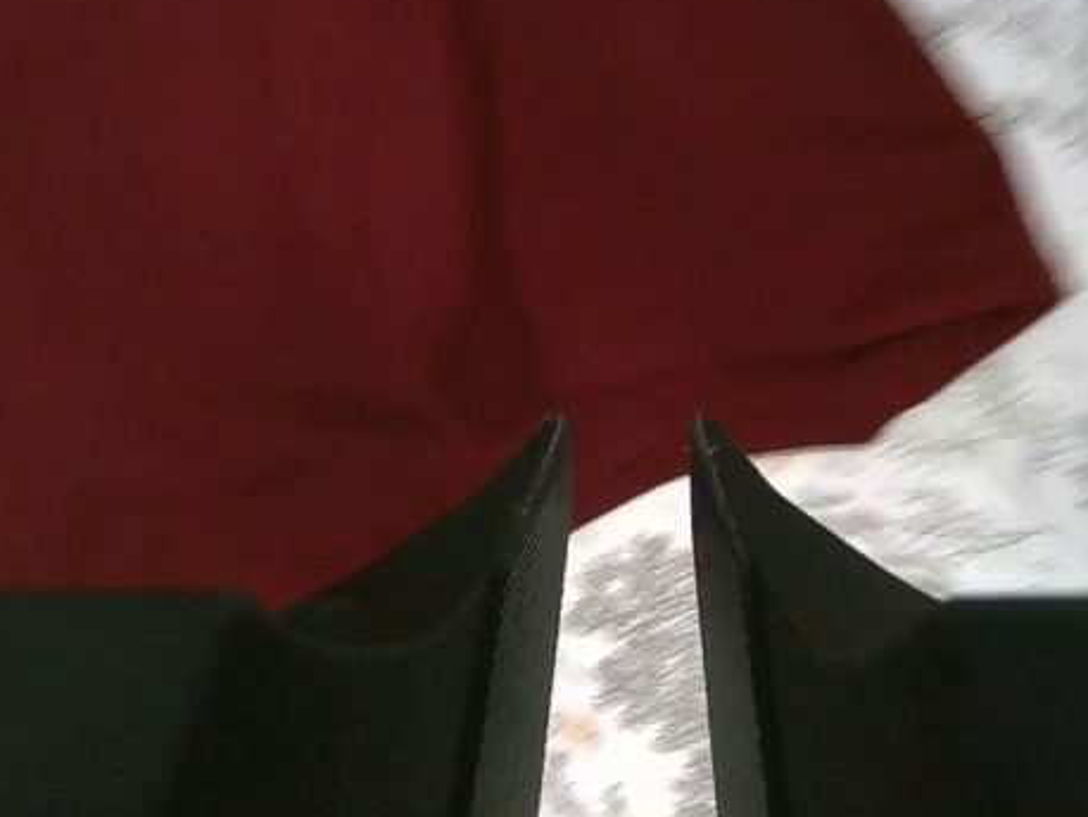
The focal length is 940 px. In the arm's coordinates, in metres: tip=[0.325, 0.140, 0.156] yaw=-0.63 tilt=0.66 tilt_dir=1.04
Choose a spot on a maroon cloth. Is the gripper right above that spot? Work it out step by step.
Maroon cloth: at (364, 103)
Spot straight below the gripper: (669, 277)
Gap right in the picture ≈ -0.093 m
Gap up in the picture ≈ 0.053 m
Picture right, in the arm's axes = (cos(yaw), sin(yaw)) = (cos(-0.63), sin(-0.63)) = (0.808, -0.589)
Picture up, in the arm's axes = (-sin(yaw), cos(yaw)) = (0.589, 0.808)
Move = gap right · picture right + gap up · picture up = -0.093 · (0.808, -0.589) + 0.053 · (0.589, 0.808) = (-0.044, 0.098) m
Target = tip + move = (0.325, 0.140) + (-0.044, 0.098) = (0.281, 0.238) m
Distance to move = √((-0.044)² + 0.098²) = 0.107 m
Lined up (within 0.02 m)? 0.107 ≥ 0.02, so no
